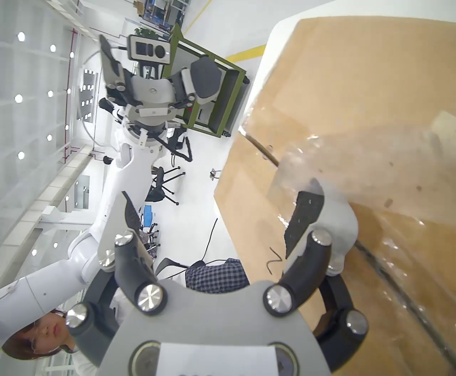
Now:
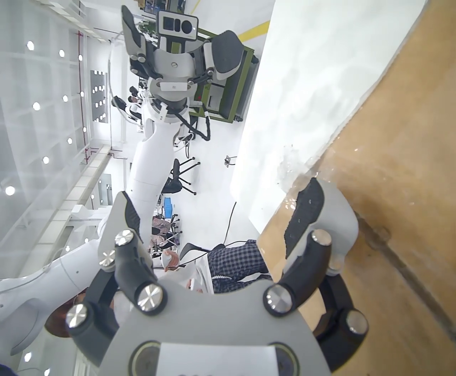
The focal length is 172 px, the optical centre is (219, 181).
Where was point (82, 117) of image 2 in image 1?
[66, 114]
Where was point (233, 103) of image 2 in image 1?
[222, 119]
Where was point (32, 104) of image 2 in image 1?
[14, 95]
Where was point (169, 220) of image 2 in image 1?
[147, 229]
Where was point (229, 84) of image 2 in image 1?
[220, 100]
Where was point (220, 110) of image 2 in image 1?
[209, 124]
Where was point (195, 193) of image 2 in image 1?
[177, 204]
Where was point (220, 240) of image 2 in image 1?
[199, 257]
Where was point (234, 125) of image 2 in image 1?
[222, 140]
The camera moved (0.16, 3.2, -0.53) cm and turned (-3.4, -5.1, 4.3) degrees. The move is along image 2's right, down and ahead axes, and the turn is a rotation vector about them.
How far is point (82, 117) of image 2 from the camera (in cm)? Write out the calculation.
Same point in image 1: (66, 114)
Lens distortion: too large to triangulate
Depth ≈ 543.4 cm
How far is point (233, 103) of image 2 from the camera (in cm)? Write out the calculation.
Same point in image 1: (222, 119)
Lens distortion: small
Corrected for the turn = (222, 119) rotated by (3.4, 5.1, -4.3) degrees = (232, 106)
Shift in y = 106 − 103 = 3 px, too small to triangulate
Depth ≈ 163.3 cm
